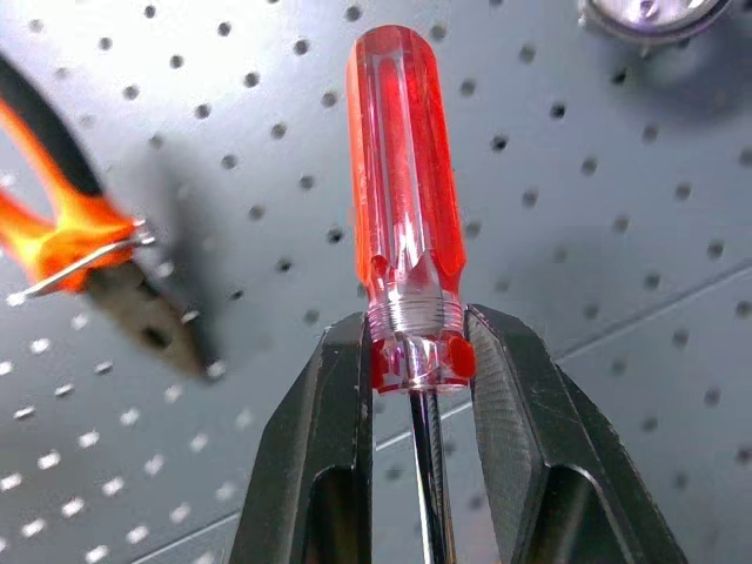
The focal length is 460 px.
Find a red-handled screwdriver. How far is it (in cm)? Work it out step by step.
Location: (405, 175)
Edges: (369, 298), (457, 290)
Size in the image = sqrt((457 - 369)^2 + (298 - 290)^2) = 88 px
True size ≈ 1.9 cm
Distance = focal length * true size / size in the image = 460 * 1.9 / 88 = 9.9 cm
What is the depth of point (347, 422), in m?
0.066
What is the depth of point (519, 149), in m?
0.192
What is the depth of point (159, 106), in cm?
20.5
